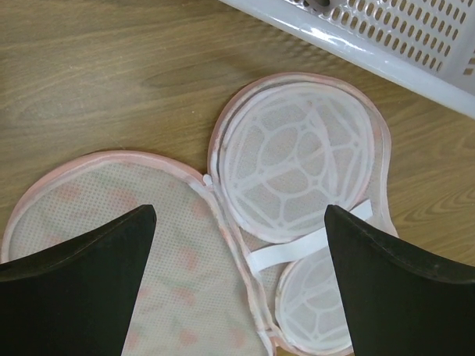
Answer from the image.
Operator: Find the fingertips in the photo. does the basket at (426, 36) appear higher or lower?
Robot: higher
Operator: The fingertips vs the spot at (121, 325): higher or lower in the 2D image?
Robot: higher
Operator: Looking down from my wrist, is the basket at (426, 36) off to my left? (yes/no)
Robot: no
